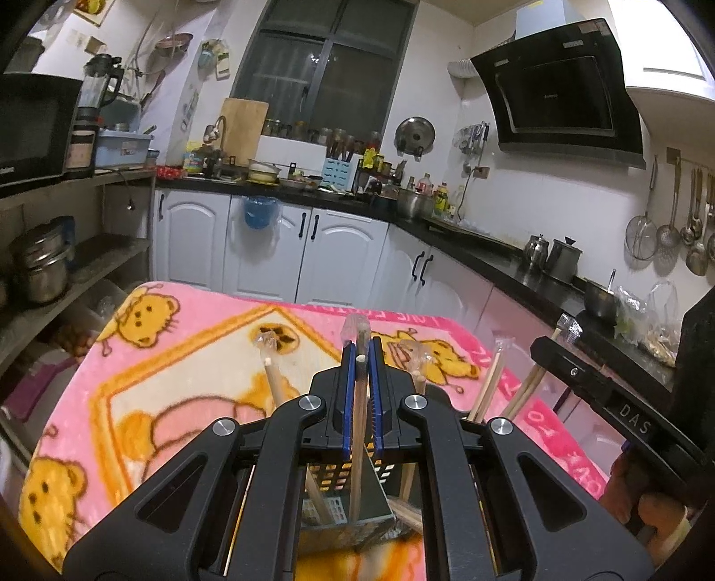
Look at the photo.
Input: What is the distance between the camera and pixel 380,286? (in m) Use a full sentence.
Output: In camera coordinates, pixel 380,286 has a depth of 1.427 m.
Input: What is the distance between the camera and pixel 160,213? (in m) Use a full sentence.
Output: In camera coordinates, pixel 160,213 has a depth of 1.093 m.
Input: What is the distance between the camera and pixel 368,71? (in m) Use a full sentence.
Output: In camera coordinates, pixel 368,71 has a depth of 1.604 m.
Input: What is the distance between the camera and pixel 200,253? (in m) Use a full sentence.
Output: In camera coordinates, pixel 200,253 has a depth of 1.237 m.
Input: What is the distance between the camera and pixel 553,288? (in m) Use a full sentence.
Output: In camera coordinates, pixel 553,288 has a depth of 0.651 m.
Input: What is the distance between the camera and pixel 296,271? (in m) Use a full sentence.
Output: In camera coordinates, pixel 296,271 has a depth of 1.407 m.
